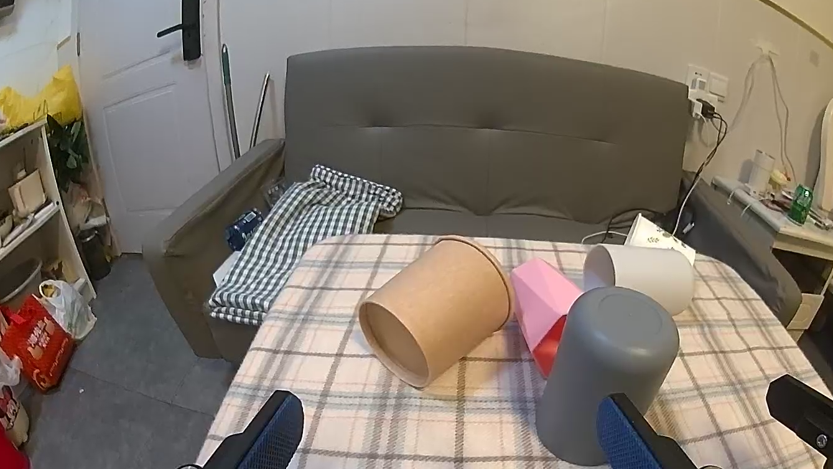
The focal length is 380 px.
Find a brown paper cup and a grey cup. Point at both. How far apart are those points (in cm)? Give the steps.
Brown paper cup: at (437, 309), depth ≈ 25.0 cm
Grey cup: at (606, 371), depth ≈ 18.2 cm
Gap across the image ≈ 9.3 cm
Depth gap = 25.0 - 18.2 = 6.8 cm
Total distance = sqrt(gap across the image^2 + depth gap^2) = sqrt(9.3^2 + 6.8^2) = 11.5 cm
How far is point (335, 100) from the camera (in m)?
0.926
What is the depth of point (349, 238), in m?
0.466
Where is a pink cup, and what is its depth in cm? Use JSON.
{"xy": [540, 309], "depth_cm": 28.1}
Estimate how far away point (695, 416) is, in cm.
25.1
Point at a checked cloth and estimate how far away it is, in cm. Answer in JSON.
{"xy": [301, 231], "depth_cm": 79.5}
